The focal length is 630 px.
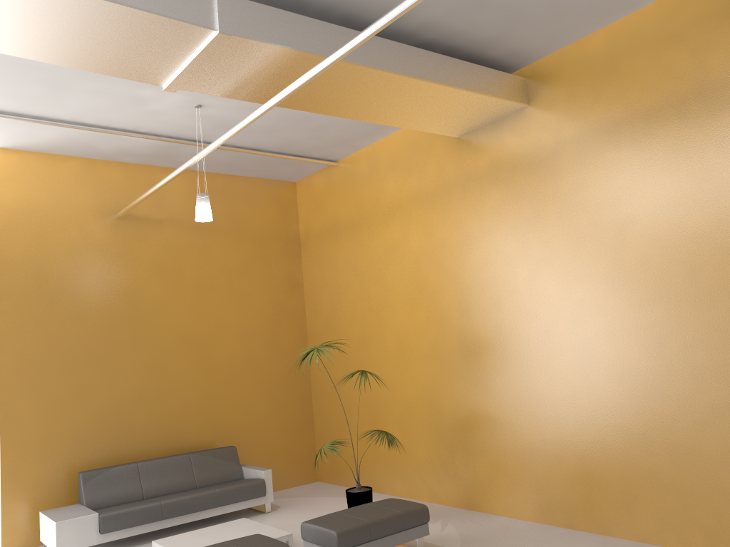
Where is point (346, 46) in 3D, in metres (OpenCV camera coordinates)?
(-0.12, -1.49, 4.13)

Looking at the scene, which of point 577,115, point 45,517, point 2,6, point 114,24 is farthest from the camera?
point 45,517

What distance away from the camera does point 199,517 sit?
276 inches

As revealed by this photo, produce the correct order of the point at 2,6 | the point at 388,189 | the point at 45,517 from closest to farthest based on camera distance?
1. the point at 2,6
2. the point at 45,517
3. the point at 388,189

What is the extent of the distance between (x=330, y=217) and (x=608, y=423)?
190 inches

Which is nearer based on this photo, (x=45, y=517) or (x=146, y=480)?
(x=45, y=517)

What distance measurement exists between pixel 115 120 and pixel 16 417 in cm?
345

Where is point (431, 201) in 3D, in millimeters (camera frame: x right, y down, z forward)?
(780, -838, 7396)

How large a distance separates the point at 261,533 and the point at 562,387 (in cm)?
322

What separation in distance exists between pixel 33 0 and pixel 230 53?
1290mm

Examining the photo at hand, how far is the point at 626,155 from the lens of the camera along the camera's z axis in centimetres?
549

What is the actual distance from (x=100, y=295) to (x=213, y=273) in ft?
5.00

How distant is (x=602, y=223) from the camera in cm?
567

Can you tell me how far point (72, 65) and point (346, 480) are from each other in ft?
20.5

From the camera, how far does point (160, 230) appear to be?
832cm

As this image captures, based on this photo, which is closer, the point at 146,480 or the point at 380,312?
the point at 146,480

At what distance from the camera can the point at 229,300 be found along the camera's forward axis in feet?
28.8

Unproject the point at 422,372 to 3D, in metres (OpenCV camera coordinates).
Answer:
(0.68, 1.18, 7.49)

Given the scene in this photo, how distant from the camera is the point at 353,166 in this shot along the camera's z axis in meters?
8.59

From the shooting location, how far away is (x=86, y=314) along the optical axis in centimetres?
760

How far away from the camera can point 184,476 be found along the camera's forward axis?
7556 millimetres

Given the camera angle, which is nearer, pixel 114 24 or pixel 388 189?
pixel 114 24

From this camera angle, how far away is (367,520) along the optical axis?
5247 millimetres
